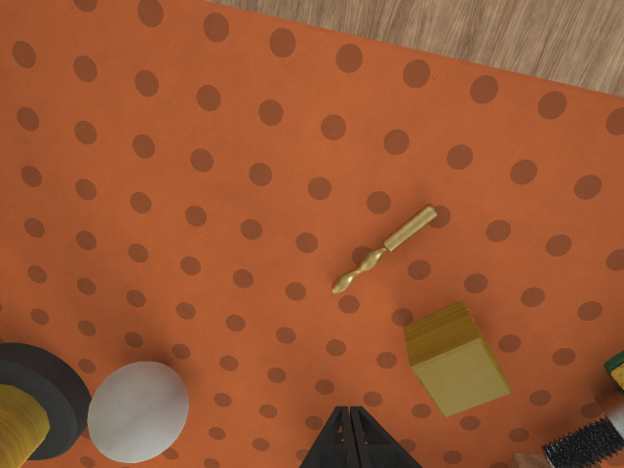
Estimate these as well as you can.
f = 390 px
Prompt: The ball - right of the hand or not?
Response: No.

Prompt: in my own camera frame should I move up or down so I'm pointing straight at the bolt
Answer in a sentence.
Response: The answer is down.

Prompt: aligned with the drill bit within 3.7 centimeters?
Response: No.

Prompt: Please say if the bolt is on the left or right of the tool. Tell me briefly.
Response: From what I can see, right.

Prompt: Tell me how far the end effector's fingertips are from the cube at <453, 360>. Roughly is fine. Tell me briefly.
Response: 9 centimeters.

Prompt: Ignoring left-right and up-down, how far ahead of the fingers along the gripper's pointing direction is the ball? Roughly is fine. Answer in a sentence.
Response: I'd say 9 centimeters.

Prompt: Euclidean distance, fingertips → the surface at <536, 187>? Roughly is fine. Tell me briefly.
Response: 15 centimeters.

